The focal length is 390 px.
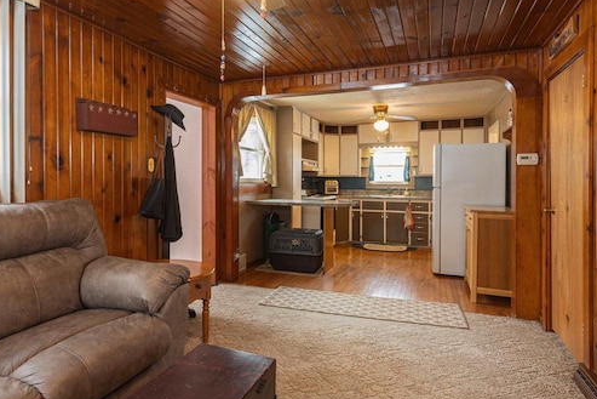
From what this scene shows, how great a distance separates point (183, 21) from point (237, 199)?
2.18 metres

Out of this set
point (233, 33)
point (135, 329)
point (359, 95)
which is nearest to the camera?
point (135, 329)

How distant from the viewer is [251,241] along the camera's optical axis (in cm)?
549

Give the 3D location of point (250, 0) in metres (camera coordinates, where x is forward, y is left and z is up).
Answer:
(2.52, 0.31, 1.27)

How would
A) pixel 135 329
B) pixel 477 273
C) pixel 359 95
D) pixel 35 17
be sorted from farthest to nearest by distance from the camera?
pixel 359 95, pixel 477 273, pixel 35 17, pixel 135 329

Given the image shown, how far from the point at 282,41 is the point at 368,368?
256cm

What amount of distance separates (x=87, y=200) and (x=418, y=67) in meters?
3.12

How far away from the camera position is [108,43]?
2.97m

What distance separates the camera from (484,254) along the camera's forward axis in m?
3.91

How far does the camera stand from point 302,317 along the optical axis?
3.39 meters

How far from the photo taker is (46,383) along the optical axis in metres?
1.34

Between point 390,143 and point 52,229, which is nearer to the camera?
point 52,229

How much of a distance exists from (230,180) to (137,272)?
2.42m

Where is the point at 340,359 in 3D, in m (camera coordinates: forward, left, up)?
(2.57, -0.28, -1.05)

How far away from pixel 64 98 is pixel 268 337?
2.22m

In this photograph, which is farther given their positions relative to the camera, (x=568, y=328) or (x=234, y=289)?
(x=234, y=289)

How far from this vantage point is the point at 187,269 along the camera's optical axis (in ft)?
7.40

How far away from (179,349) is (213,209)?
7.81ft

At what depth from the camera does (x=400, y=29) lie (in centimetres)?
305

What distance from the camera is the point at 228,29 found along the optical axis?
301cm

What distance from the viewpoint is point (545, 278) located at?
3.28 meters

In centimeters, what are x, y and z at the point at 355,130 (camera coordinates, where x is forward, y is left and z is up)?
(769, -109, 133)

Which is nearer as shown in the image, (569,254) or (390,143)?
(569,254)
